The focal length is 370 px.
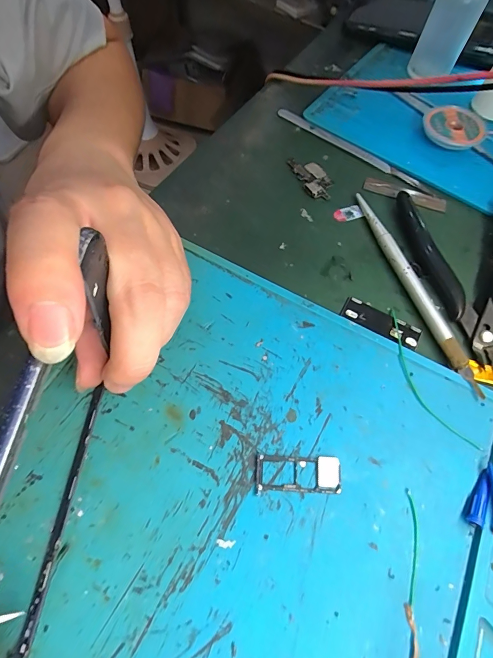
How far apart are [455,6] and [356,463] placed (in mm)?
317

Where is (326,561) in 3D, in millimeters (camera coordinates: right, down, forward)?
(33, 97, 152)

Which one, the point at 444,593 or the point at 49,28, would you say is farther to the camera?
the point at 49,28

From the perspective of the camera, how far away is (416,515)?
16.2 cm

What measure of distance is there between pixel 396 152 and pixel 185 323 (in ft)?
0.65

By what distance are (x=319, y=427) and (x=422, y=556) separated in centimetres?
6.6

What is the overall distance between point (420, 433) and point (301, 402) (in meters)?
0.06

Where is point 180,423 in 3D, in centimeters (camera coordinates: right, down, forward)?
(-3.1, 4.5, 17.4)

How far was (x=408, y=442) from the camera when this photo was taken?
17.6 cm

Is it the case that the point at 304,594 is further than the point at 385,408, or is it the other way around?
the point at 385,408

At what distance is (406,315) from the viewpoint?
21.0 centimetres

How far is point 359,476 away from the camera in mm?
168

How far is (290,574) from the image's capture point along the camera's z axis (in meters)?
0.15

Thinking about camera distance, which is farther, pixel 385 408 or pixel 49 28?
pixel 49 28

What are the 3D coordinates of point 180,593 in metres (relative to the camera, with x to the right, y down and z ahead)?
(-0.026, 0.104, 0.144)

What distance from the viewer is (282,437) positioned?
173mm

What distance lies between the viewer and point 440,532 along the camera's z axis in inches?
6.31

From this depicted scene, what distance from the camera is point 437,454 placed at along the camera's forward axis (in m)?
0.17

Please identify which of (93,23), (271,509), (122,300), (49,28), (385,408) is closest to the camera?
(122,300)

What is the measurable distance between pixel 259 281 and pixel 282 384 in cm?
6.2

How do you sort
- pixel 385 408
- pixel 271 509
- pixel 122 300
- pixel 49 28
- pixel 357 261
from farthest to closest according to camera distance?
1. pixel 49 28
2. pixel 357 261
3. pixel 385 408
4. pixel 271 509
5. pixel 122 300

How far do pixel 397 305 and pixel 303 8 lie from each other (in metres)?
0.86

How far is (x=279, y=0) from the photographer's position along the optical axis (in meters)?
0.81
